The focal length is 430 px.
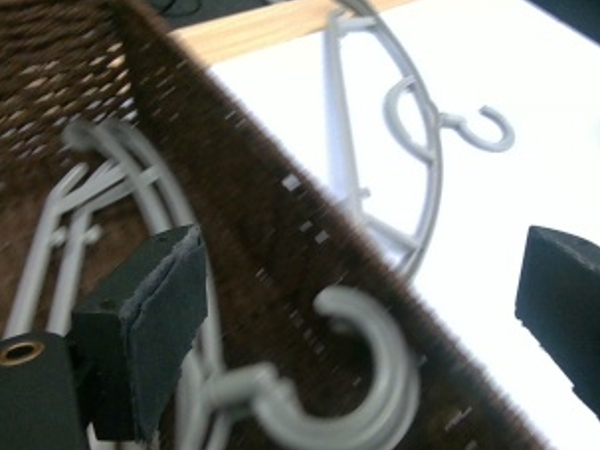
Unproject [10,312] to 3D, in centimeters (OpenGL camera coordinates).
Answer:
(-16.5, -5.0, -25.4)

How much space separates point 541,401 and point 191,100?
293 mm

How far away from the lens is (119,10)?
0.271m

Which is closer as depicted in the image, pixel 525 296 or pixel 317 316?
pixel 525 296

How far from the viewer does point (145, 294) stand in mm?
72

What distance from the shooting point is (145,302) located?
0.234 ft

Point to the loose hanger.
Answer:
(420, 153)

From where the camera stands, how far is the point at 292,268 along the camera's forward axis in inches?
9.45

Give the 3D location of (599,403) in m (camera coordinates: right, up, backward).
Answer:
(0.052, -0.031, -0.072)

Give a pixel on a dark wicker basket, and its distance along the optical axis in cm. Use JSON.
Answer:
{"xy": [301, 232], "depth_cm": 21.2}

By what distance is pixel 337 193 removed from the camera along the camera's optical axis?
0.352 meters

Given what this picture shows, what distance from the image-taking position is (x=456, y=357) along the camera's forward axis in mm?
153

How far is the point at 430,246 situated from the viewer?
334mm

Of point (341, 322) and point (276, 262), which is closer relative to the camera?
point (341, 322)

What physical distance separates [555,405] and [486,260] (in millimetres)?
111

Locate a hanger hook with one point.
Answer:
[393,383]

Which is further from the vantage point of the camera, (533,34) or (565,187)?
(533,34)

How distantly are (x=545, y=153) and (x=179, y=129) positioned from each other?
354mm

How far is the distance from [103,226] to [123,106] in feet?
0.318

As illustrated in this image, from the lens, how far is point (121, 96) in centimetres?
32.1
